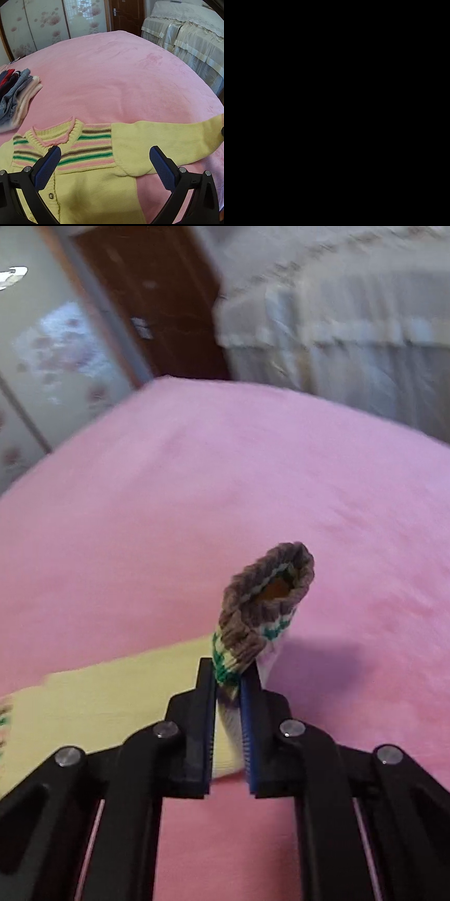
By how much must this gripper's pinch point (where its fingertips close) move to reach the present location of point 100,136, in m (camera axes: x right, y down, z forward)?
(-0.013, 0.006, 0.078)

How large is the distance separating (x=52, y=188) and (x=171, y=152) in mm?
244

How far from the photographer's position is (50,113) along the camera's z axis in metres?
0.263

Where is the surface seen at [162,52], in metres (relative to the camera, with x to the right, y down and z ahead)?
(0.303, -0.354, 0.507)

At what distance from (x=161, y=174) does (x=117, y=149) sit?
0.115 m

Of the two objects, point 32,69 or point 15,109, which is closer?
point 15,109

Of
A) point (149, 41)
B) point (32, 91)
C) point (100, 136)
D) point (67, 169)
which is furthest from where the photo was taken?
point (149, 41)

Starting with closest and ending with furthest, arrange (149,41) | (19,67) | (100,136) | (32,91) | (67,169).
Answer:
(67,169) → (100,136) → (32,91) → (19,67) → (149,41)

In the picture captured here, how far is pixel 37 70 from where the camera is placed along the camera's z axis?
484 mm

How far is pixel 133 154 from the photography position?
178 mm

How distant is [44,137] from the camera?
0.206 metres

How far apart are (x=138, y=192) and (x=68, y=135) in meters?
0.177

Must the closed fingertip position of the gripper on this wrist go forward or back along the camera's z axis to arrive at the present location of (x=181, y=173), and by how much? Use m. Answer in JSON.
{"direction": "back", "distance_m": 0.071}

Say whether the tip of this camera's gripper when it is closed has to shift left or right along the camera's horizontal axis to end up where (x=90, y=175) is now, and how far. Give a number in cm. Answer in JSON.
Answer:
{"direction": "left", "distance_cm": 2.6}

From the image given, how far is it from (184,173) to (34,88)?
18.99 inches

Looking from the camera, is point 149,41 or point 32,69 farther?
point 149,41

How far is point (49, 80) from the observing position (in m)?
0.384

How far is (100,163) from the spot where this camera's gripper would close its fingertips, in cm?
6.2

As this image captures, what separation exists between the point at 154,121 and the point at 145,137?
0.052m

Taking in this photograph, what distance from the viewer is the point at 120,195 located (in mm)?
135

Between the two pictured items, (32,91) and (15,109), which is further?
(32,91)

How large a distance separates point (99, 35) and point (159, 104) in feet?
3.668

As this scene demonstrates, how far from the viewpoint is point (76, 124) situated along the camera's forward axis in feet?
0.740

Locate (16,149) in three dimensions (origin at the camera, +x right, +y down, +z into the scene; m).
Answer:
(-0.241, 0.092, 0.174)

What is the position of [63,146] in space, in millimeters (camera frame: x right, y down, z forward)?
(-99, 70, 193)

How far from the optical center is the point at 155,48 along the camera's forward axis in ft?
1.822

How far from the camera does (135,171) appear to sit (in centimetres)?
15.5
